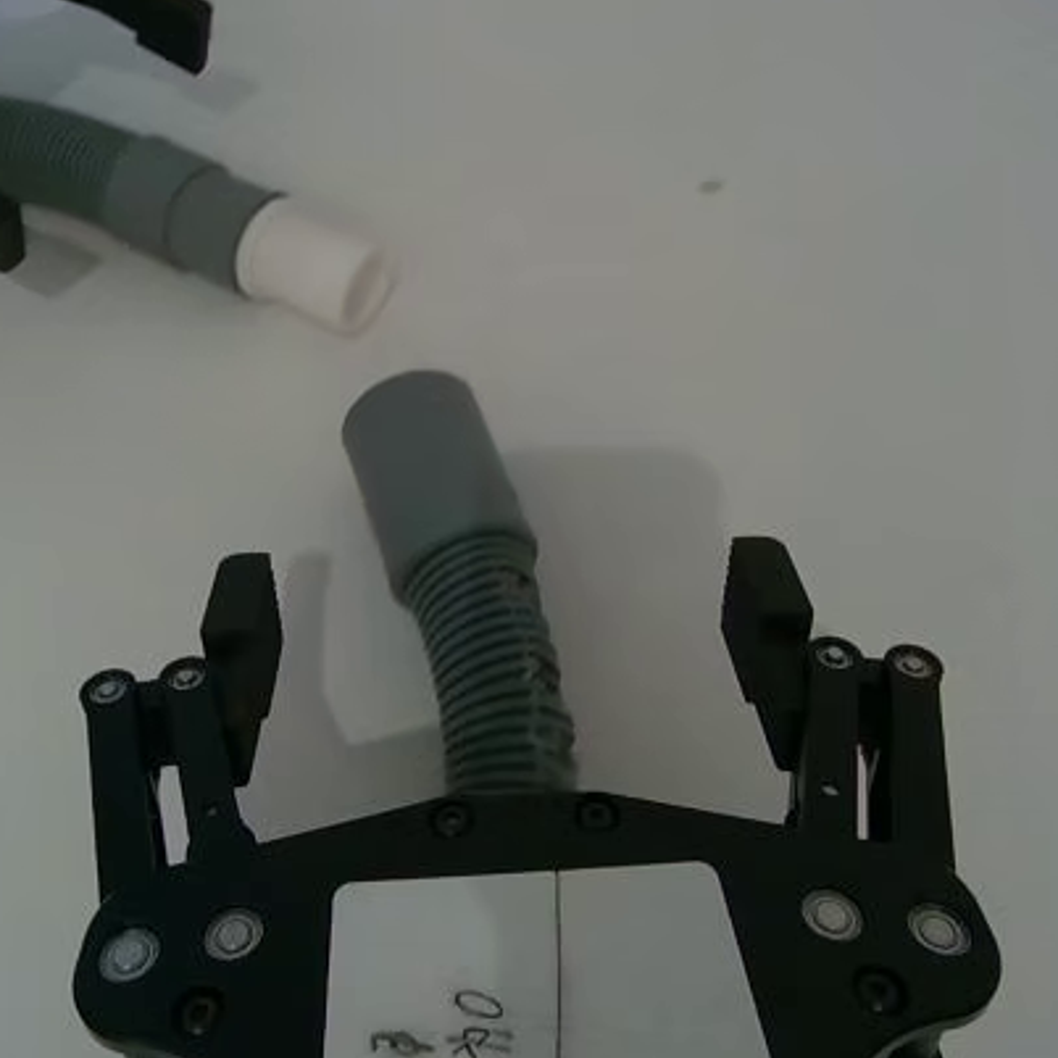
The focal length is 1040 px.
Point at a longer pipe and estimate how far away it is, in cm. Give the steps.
Pixel: (482, 632)
Endpoints: (403, 605), (535, 567)
Apparent size = √((535 − 403)² + (605 − 567)²) = 137 px
Actual size ≈ 2.2 cm
Distance from the camera = focal length × actual size / apparent size = 1040 × 2.2 / 137 = 16.7 cm
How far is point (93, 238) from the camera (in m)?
0.245
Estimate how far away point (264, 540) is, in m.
0.200
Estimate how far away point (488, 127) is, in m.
0.257
